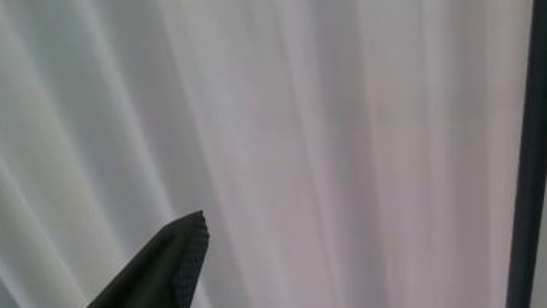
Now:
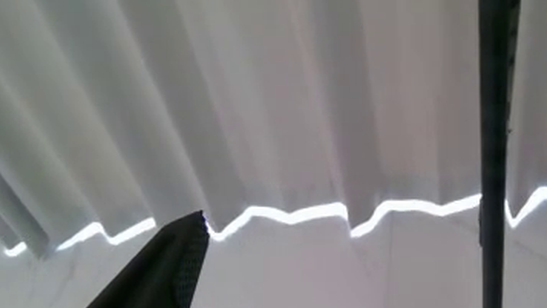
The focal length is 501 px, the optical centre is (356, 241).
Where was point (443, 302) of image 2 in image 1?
out of view
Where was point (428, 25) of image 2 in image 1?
[437, 223]
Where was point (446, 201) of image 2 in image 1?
out of view
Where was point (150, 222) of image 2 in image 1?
out of view
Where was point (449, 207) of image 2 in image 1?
out of view
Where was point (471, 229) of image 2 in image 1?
out of view
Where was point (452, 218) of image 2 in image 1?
out of view
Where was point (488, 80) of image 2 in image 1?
out of view
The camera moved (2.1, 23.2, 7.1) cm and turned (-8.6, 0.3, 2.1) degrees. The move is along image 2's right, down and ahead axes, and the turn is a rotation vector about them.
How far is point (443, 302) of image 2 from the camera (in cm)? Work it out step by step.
Match in image 1: out of view, so can't triangulate
Depth by eye ≈ 109.0 cm
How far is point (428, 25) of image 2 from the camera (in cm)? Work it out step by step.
Match in image 1: (437, 223)
Lens distortion: small
Corrected for the turn = (437, 223) rotated by (8.6, -0.3, -2.1) degrees = (434, 144)
Parallax in y = 144 − 25 = 119 px
Pixels from centre = 144 − 241 = -97 px
Depth = (focal length × move down − pixels from centre × move ahead) / parallax = (501 × 23.2 − (-97) × 7.1) / 119 = (11623.2 − (-688.7)) / 119 = 12311.9 / 119 = 103.5 cm
